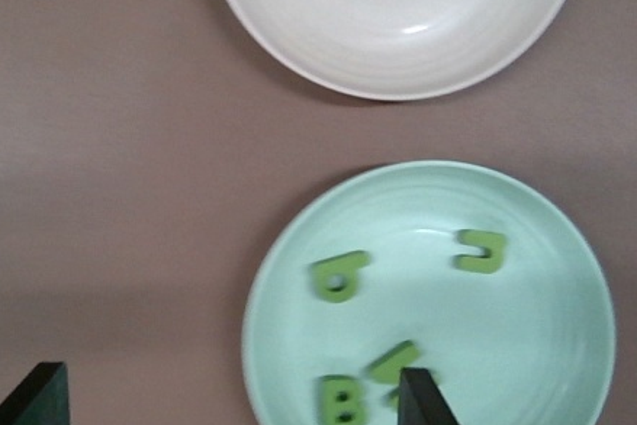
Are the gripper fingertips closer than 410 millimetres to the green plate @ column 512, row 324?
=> yes
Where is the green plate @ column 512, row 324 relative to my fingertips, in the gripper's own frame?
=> right: 147 millimetres; down: 31 millimetres; forward: 149 millimetres
